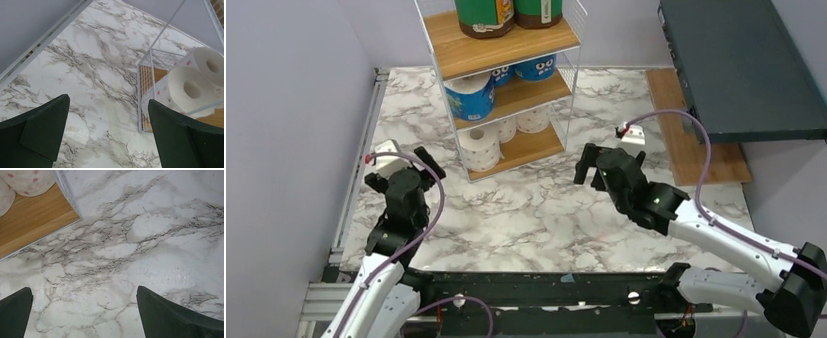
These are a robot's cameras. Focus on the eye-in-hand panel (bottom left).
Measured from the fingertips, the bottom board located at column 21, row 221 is 11 inches away.
